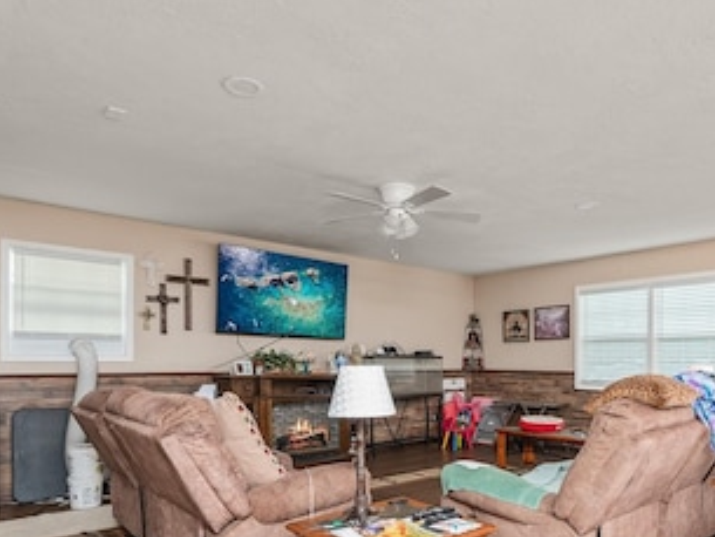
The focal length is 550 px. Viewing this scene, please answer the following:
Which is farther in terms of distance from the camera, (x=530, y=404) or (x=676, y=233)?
(x=530, y=404)

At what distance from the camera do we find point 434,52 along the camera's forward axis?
253 cm

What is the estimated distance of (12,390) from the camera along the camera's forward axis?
16.0 feet

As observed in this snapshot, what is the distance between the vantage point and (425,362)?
731 cm

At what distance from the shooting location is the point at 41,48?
8.82 ft

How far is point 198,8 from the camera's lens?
2.34 meters

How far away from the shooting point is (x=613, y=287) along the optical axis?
21.3 feet

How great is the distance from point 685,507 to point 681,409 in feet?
3.00

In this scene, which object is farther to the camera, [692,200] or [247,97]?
[692,200]

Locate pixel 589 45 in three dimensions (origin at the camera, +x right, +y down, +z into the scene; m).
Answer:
(1.00, -0.91, 2.38)

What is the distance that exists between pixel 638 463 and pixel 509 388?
5.60 meters

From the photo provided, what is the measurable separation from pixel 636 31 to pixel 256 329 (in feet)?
15.6

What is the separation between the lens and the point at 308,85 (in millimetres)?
2884

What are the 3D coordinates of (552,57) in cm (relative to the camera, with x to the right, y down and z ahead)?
(88, -90, 249)

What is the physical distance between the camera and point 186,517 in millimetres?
2668

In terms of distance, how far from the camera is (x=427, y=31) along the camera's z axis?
2378 mm

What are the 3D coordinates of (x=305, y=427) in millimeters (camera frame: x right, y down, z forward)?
(-530, 1833, 6072)

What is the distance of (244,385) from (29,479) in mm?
1905

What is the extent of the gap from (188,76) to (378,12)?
1040 mm

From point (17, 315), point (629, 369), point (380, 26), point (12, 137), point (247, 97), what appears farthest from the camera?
point (629, 369)

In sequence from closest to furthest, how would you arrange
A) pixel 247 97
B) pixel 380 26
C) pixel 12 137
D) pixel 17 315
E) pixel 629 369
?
pixel 380 26, pixel 247 97, pixel 12 137, pixel 17 315, pixel 629 369

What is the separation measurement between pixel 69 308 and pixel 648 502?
4925 mm

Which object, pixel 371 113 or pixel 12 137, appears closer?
pixel 371 113
